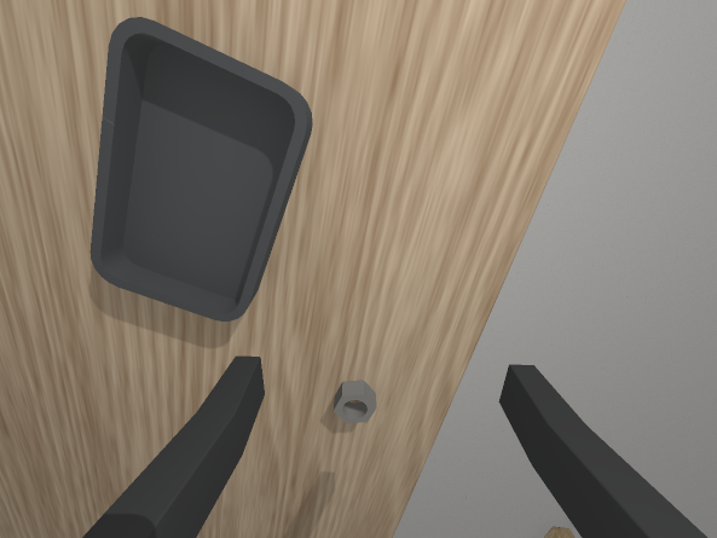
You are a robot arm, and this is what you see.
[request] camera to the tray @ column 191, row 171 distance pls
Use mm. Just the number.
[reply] 164
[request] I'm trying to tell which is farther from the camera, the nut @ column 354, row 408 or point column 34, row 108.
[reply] nut @ column 354, row 408
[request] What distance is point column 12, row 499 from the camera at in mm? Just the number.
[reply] 276
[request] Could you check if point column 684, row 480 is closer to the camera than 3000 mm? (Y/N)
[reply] Y
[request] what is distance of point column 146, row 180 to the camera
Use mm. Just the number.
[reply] 166
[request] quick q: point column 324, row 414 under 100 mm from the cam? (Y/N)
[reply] N
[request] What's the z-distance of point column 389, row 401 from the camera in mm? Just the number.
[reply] 231
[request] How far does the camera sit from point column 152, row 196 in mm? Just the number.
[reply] 169
